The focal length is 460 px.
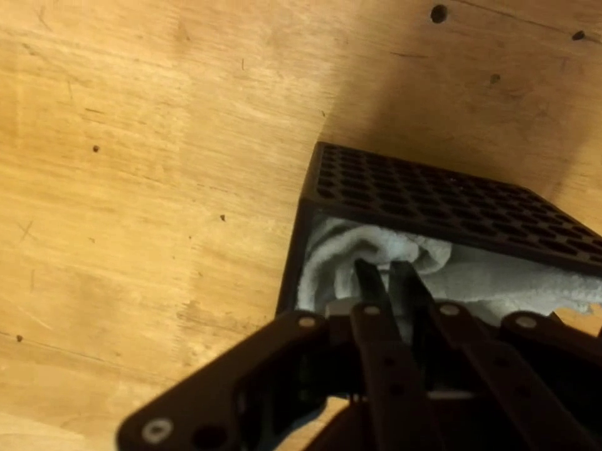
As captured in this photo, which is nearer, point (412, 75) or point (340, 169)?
point (340, 169)

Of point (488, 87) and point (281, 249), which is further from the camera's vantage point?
point (281, 249)

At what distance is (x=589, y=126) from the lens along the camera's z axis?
272 millimetres

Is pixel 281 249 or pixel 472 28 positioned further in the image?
pixel 281 249

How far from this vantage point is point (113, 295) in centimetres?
33.7

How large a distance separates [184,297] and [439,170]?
197mm

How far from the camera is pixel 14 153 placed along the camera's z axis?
30.7 cm

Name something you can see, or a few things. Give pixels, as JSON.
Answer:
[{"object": "white towel", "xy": [488, 281]}]

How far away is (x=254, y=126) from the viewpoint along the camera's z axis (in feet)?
0.943

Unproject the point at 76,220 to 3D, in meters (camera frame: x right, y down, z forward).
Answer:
(-0.156, -0.003, 0.320)

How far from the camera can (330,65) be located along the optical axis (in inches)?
10.71

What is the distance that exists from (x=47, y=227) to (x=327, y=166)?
0.220 metres

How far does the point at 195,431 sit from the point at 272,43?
237mm

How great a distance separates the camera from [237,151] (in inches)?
11.57

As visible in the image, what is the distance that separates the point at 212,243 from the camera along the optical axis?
31.7cm

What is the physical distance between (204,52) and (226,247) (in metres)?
0.126

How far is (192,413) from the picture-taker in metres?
0.088

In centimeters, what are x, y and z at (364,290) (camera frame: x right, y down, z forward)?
(2.0, 2.1, 14.6)
